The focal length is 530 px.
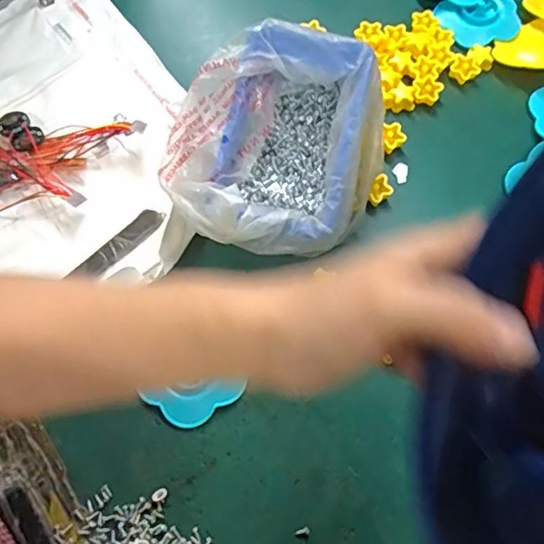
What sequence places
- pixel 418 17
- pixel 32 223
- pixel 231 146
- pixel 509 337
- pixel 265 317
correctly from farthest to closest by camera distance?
pixel 418 17
pixel 32 223
pixel 231 146
pixel 265 317
pixel 509 337

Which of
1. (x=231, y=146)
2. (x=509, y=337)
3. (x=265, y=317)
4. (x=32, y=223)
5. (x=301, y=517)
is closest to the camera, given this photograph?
(x=509, y=337)

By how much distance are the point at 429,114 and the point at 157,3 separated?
31.9cm

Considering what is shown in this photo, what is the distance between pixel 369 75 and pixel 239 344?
0.265 meters

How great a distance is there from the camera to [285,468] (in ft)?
1.218

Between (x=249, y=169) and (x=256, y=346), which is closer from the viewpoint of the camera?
(x=256, y=346)

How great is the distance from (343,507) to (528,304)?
22.2cm

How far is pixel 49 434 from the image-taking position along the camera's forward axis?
378mm

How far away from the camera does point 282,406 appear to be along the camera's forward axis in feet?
1.267

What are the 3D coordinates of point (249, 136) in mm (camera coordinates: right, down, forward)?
(-17, -104, 406)

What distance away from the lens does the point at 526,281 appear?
20.2cm

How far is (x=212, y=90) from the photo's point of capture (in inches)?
15.40

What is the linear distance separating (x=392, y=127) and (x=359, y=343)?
0.314 m

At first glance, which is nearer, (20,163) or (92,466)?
(92,466)

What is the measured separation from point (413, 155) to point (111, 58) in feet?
0.969

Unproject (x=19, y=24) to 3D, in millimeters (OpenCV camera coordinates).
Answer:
(-253, -248, 529)

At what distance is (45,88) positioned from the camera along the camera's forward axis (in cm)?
49.0

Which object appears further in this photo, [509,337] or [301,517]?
[301,517]

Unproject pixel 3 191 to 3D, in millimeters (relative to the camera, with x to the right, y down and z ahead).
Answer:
(-222, -67, 436)

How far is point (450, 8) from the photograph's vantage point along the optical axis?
520mm

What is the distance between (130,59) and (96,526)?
401 mm

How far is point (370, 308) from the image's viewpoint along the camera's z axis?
18.5 centimetres

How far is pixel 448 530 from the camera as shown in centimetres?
21.9
